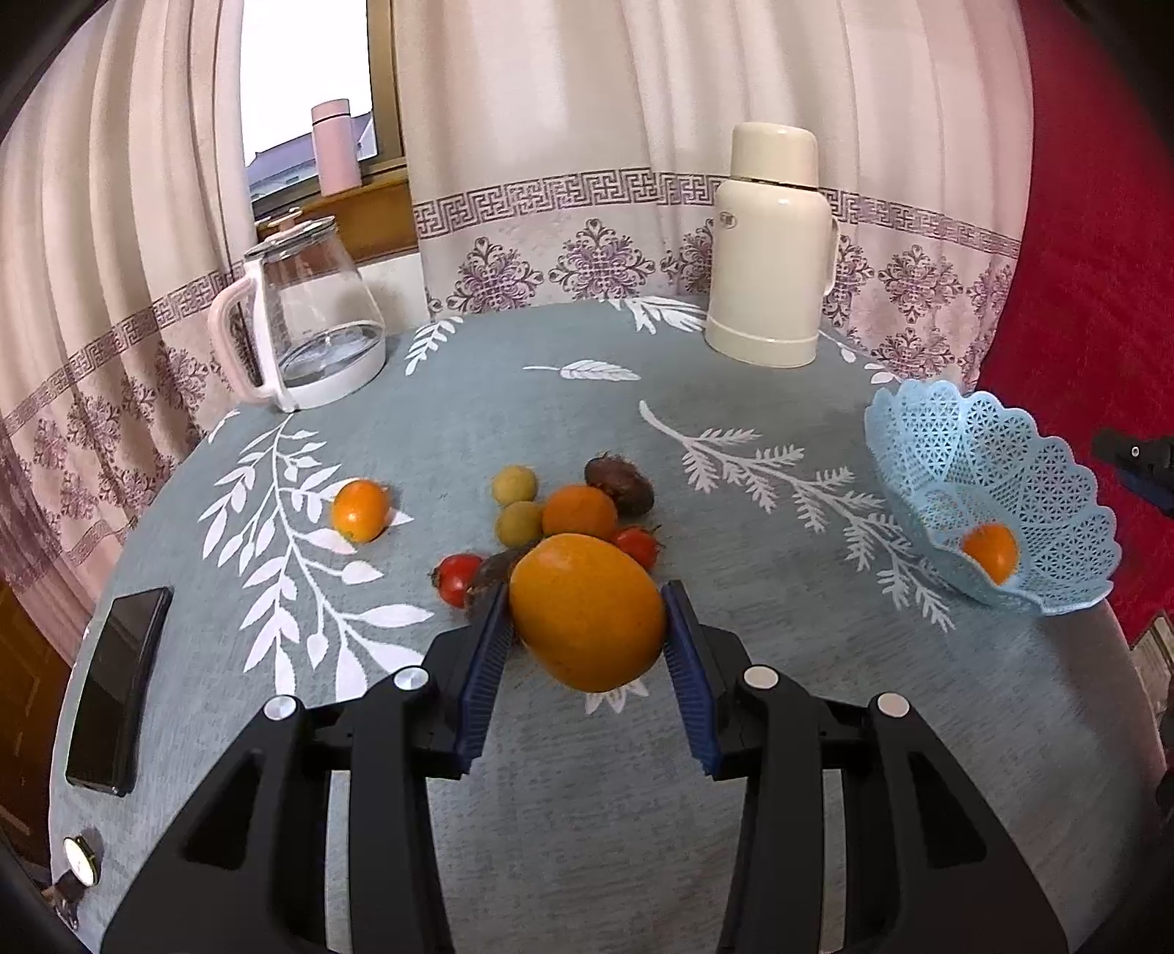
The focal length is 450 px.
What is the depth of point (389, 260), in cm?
56.6
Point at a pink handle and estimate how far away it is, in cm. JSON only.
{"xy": [221, 306], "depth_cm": 29.7}
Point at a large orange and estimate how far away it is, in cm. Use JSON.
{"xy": [585, 607], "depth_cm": 10.2}
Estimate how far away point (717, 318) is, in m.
0.430
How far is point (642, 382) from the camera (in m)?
0.383
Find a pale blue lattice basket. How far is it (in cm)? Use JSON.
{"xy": [960, 461], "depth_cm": 26.1}
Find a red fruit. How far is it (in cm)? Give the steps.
Pixel: (650, 548)
Edges: (621, 530), (656, 558)
Size in the image = sqrt((656 - 621)**2 + (558 - 530)**2) = 45 px
True size ~ 2.3 cm
Depth = focal length * true size / size in the image = 450 * 2.3 / 45 = 23.0 cm
